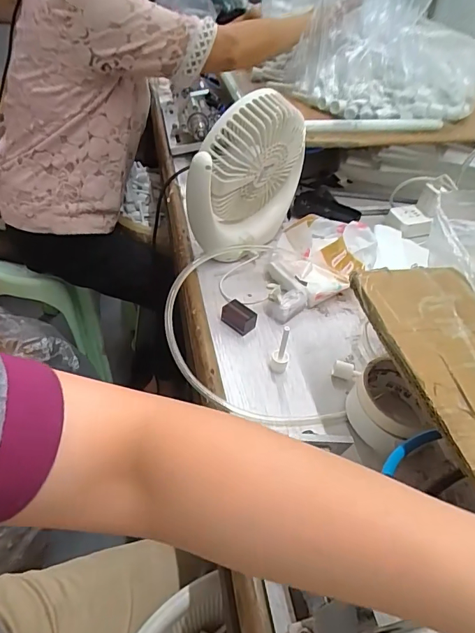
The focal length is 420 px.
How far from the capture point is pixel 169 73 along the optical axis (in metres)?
0.72

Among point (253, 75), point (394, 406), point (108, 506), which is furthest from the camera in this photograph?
point (253, 75)

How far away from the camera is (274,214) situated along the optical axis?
0.64m

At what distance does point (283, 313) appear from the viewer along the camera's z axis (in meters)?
0.53

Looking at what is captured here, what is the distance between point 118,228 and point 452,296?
0.77 meters

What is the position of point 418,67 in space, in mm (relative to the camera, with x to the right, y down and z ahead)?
(303, -418, 710)

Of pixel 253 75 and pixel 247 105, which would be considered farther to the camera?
pixel 253 75

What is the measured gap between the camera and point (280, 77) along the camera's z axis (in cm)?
87.1

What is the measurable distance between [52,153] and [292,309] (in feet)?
1.90

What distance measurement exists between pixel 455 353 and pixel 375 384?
149 mm

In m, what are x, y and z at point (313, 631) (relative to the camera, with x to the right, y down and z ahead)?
(0.050, 0.208, 0.278)

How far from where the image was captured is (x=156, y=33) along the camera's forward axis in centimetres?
67.4

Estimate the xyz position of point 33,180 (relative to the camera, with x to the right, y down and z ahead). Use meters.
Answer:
(-0.383, -0.255, 0.795)

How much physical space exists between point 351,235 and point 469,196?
16.6 cm

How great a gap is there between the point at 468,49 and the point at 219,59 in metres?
0.48

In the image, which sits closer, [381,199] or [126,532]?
[126,532]

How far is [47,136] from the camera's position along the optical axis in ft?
2.52

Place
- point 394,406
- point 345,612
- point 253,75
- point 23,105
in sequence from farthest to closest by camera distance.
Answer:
1. point 253,75
2. point 23,105
3. point 394,406
4. point 345,612

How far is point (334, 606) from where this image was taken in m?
0.29

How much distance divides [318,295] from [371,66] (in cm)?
43.8

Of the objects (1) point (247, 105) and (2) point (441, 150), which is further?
(2) point (441, 150)

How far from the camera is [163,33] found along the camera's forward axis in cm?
67.3

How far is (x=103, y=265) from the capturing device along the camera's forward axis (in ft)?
2.89
